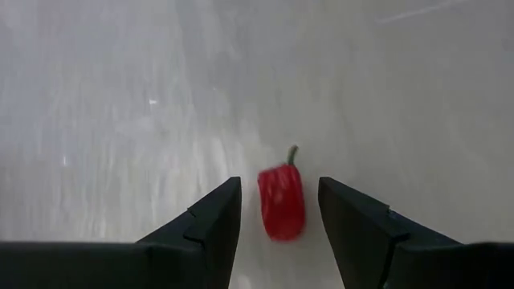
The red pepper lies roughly 1.0 cm from the fingertips.
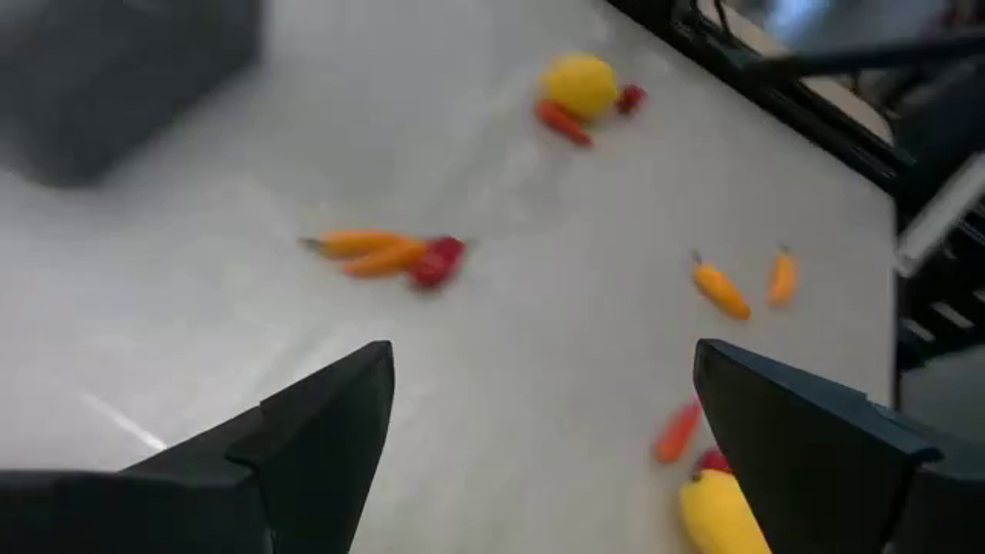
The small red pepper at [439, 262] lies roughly 20.4 cm from the fingertips.
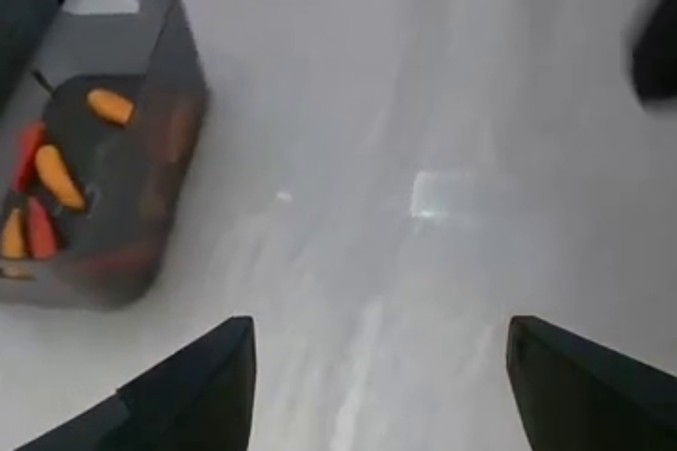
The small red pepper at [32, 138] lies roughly 36.9 cm from the fingertips.
